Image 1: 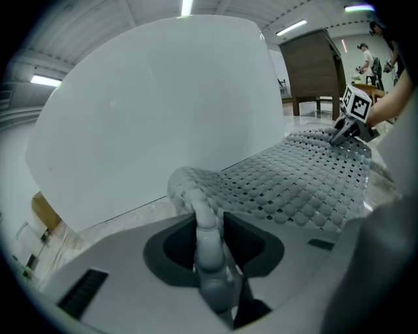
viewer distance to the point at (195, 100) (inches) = 9
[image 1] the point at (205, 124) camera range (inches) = 11
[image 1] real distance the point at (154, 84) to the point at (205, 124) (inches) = 7
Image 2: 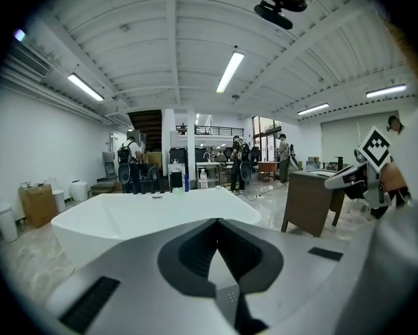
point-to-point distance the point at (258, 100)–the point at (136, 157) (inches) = 155
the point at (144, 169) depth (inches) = 108
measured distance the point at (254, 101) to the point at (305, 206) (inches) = 135
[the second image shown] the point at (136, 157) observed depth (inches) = 89
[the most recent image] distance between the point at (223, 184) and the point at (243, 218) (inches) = 91
